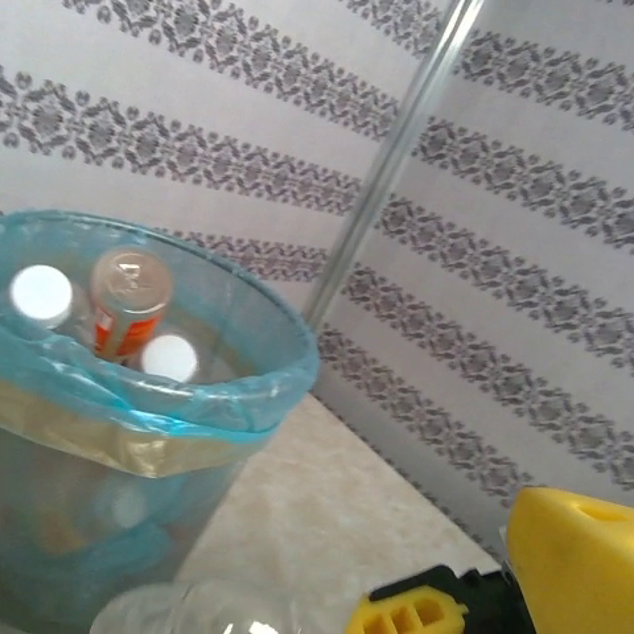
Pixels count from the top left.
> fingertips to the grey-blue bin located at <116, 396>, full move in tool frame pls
7.0 cm left; 8.6 cm down; 16.2 cm forward
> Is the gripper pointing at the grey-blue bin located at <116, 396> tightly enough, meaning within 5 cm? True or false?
False
